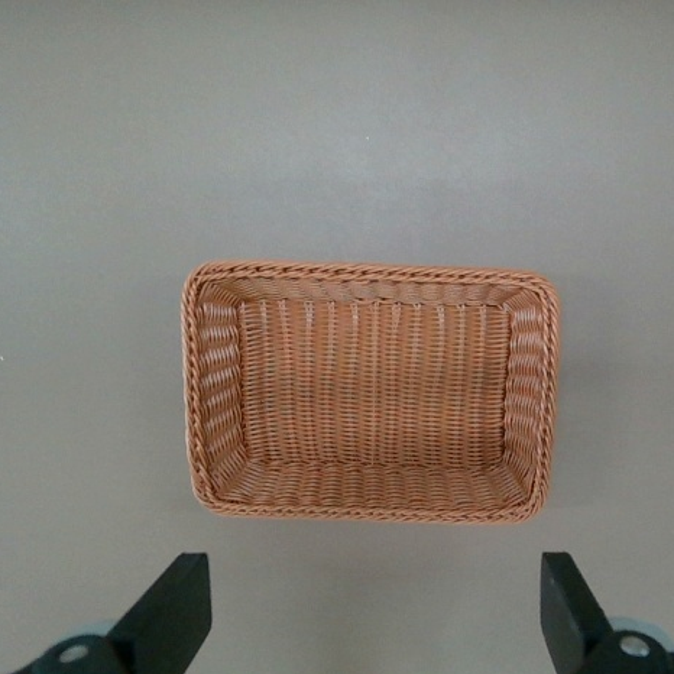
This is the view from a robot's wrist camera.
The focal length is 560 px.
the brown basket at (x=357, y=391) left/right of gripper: Left.
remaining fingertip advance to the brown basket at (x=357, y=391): 16.2 in.
